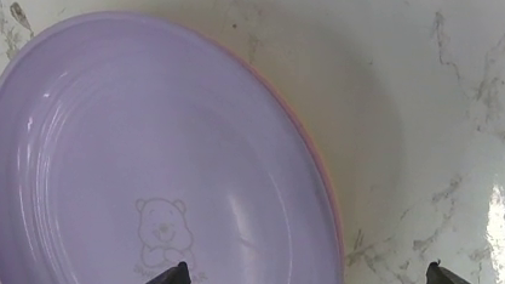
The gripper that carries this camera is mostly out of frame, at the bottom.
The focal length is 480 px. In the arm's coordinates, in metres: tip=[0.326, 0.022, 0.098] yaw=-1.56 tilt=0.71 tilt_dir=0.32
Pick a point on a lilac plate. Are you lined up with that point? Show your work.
Lilac plate: at (138, 153)
Where the gripper would land if lowered vertically: (339, 237)
Error right in the image ≈ -0.110 m
Error up in the image ≈ 0.032 m
Image right, in the arm's axes = (cos(yaw), sin(yaw)) = (cos(-1.56), sin(-1.56)) = (0.011, -1.000)
Image up, in the arm's axes = (-sin(yaw), cos(yaw)) = (1.000, 0.011)
Move = error right × image right + error up × image up = -0.110 × (0.011, -1.000) + 0.032 × (1.000, 0.011) = (0.031, 0.110) m
Target = tip + move = (0.326, 0.022) + (0.031, 0.110) = (0.357, 0.132) m
Length of the move = √(0.031² + 0.110²) = 0.114 m
Lined up (within 0.02 m)? 0.114 ≥ 0.02, so no
